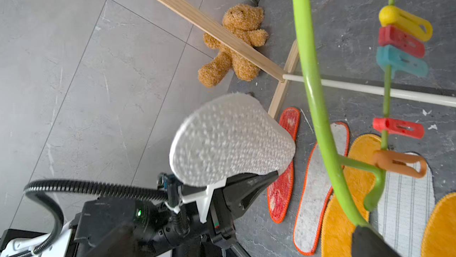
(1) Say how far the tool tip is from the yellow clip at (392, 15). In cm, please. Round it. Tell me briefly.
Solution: Around 19 centimeters, I'd say.
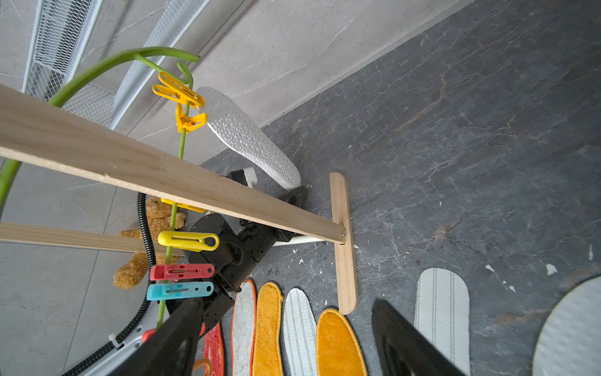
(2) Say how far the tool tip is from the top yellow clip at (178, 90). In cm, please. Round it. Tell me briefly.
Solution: Around 26 centimeters, I'd say.
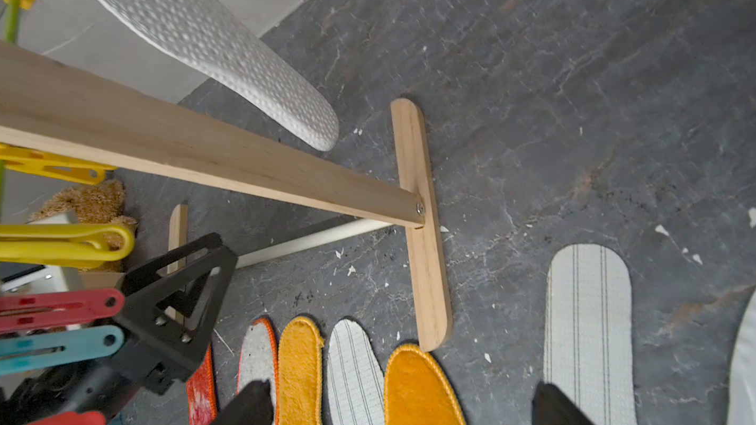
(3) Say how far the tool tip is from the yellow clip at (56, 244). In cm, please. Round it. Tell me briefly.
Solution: Around 17 centimeters, I'd say.
